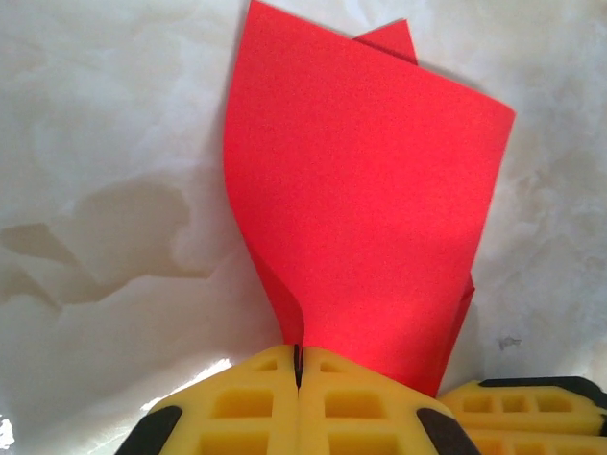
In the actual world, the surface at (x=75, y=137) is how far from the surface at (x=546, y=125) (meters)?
Approx. 0.174 m
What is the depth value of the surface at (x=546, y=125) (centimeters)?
Approx. 16.0 cm
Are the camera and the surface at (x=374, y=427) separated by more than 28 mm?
Yep
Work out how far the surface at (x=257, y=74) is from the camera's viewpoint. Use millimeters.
Approx. 100 mm
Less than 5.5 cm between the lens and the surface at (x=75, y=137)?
Nope
